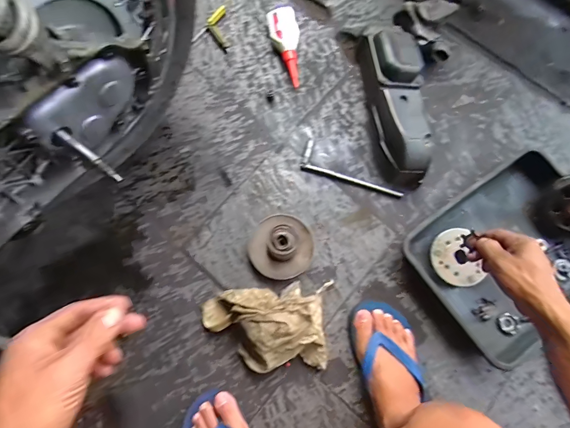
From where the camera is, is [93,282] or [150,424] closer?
[150,424]

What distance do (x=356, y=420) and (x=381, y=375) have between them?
110 mm

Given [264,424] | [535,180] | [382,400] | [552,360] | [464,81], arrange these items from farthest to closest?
[464,81], [535,180], [264,424], [382,400], [552,360]

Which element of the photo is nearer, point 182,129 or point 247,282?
point 247,282

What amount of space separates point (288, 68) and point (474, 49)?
0.430 m

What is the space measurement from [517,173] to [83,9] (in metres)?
0.756

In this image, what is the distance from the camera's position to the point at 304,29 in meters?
0.779

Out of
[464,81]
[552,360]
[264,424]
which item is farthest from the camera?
[464,81]

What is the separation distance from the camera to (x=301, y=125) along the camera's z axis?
0.718m

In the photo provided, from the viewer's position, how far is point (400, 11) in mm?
752

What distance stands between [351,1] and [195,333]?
2.652 ft

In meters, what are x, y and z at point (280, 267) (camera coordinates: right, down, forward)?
(-0.007, 0.098, 0.635)

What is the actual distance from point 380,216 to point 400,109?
20.4 centimetres

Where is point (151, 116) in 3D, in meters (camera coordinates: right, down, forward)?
(-0.242, -0.177, 0.623)

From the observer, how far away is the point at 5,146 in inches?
15.35

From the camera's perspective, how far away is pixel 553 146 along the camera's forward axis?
0.694m

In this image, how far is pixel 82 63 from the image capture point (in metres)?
0.369

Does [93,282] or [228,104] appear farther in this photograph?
[228,104]

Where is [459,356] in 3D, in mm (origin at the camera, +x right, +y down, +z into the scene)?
(306, 249, 601)

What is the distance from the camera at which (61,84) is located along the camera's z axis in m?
0.365

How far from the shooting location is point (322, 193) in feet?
2.229

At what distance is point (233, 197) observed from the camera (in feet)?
2.212

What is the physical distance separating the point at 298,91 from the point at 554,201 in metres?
0.532
